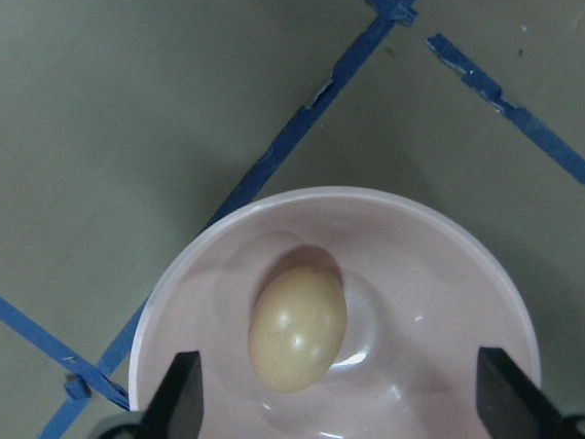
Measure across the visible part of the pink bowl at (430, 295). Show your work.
Real size ≈ 13.9 cm
Edge pixels: (143, 313), (526, 313)
Apparent size = 526 − 143 = 383 px
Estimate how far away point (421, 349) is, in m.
0.227
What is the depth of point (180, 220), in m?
0.234
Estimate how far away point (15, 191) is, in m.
0.232
